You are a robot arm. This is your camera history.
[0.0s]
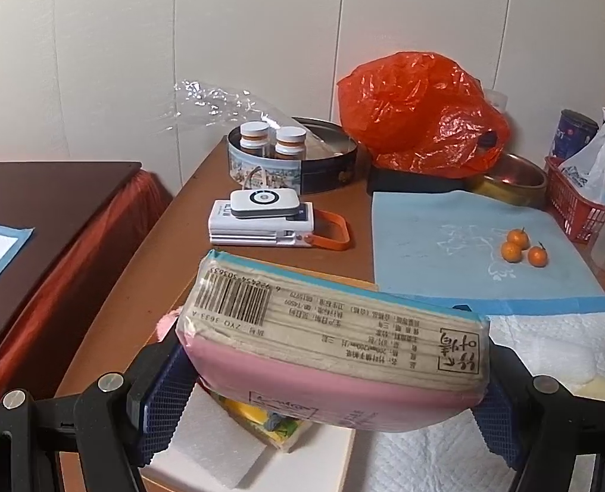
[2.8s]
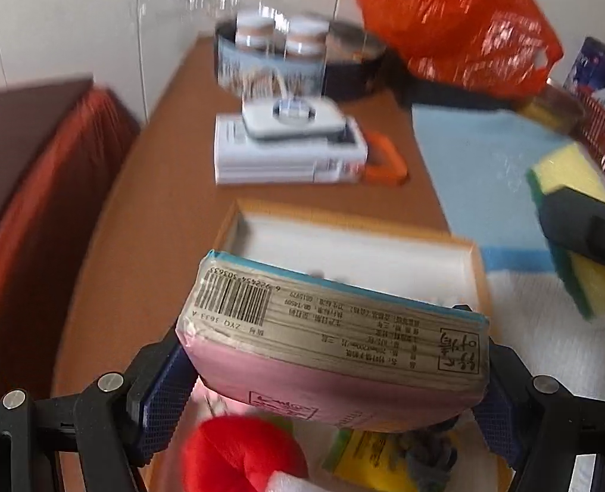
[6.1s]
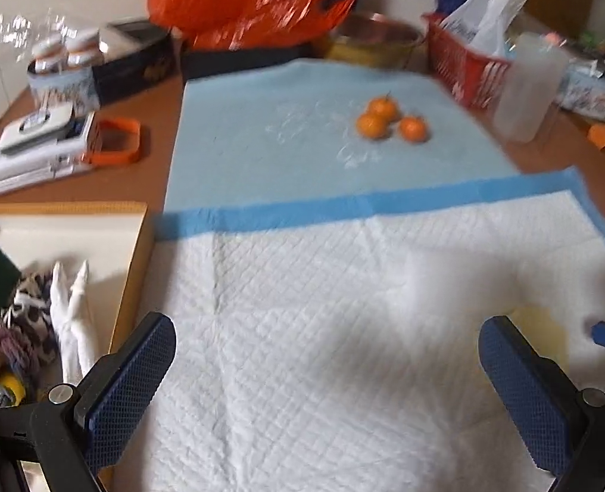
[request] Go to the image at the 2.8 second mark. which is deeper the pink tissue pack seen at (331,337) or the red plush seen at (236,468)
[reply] The red plush sits farther back.
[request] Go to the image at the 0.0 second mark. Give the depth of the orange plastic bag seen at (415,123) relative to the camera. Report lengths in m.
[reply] It's about 0.589 metres away.
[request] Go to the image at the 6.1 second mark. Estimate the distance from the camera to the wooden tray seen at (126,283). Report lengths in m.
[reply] It's about 0.225 metres away.
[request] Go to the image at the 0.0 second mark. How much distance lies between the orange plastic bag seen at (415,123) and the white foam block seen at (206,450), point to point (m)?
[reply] Best guess: 0.573 metres.
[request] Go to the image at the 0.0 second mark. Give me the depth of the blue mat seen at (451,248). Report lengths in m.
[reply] 0.536 metres.
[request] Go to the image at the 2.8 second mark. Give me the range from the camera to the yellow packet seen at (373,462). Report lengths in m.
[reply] About 0.173 metres.
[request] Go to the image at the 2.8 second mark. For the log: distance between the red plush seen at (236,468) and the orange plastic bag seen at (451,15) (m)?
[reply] Around 0.523 metres, point to point.
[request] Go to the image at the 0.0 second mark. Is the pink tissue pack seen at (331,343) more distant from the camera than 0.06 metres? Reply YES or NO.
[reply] YES
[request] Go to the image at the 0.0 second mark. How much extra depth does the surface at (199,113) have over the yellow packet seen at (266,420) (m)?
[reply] Estimated 0.487 metres.
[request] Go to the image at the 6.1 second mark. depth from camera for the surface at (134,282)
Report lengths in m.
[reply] Approximately 0.239 metres.
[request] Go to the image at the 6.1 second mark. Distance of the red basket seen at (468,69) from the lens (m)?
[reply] It's roughly 0.425 metres from the lens.
